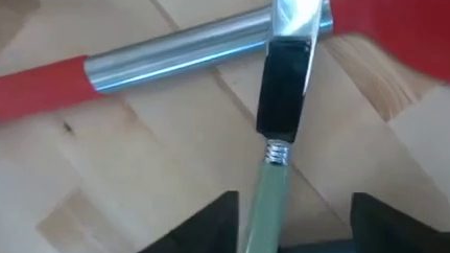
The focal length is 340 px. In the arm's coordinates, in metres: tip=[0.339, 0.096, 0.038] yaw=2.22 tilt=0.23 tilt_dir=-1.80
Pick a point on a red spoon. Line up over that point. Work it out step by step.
Red spoon: at (431, 16)
Going straight down, the gripper lands at: (303, 167)
Gap right in the image ≈ 0.048 m
Gap up in the image ≈ 0.064 m
Image right, in the arm's axes = (cos(yaw), sin(yaw)) = (cos(2.22), sin(2.22)) = (-0.605, 0.797)
Image up, in the arm's axes = (-sin(yaw), cos(yaw)) = (-0.797, -0.605)
Move = gap right * image right + gap up * image up = 0.048 * (-0.605, 0.797) + 0.064 * (-0.797, -0.605) = (-0.080, 0.000) m
New position = tip + move = (0.339, 0.096) + (-0.080, 0.000) = (0.259, 0.096) m
Length of the move = sqrt((-0.080)^2 + 0.000^2) = 0.080 m
Lined up before moving (within 0.02 m)? 0.080 >= 0.02, so no
